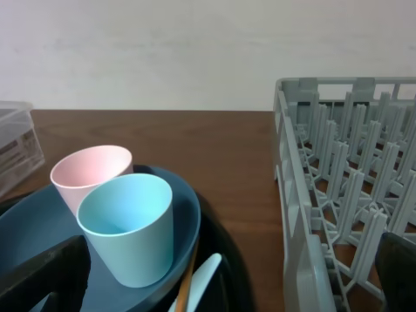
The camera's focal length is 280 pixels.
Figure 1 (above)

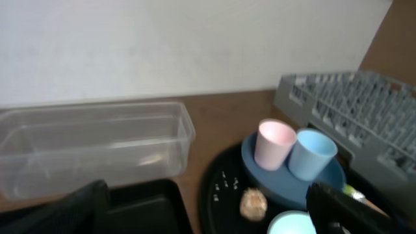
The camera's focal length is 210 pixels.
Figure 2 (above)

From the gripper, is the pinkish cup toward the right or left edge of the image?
right
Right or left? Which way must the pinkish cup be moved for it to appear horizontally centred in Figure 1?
right
